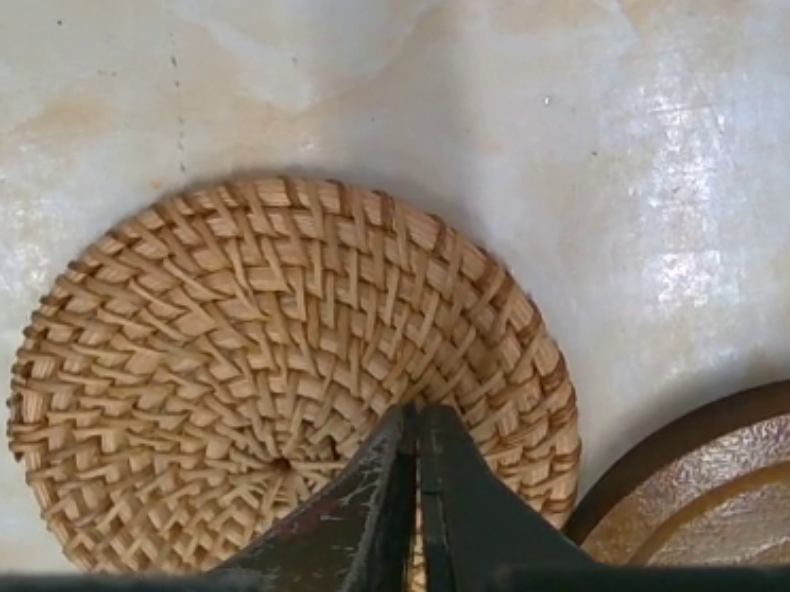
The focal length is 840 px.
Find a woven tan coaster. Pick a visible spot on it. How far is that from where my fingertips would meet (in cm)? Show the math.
Where the fingertips would meet: pixel (418, 410), depth: about 14.9 cm
Woven tan coaster: pixel (219, 349), depth: about 14.9 cm
Ahead = object depth - fingertip depth = 14.9 - 14.9 = 0.0 cm
Right of the fingertips: about -3.5 cm
Down from the fingertips: about -1.1 cm
Total distance = sqrt(ahead^2 + right^2 + down^2) = sqrt(0.0^2 + (-3.5)^2 + (-1.1)^2) = 3.7 cm
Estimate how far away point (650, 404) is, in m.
0.155
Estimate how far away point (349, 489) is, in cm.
9.9
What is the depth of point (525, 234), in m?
0.144
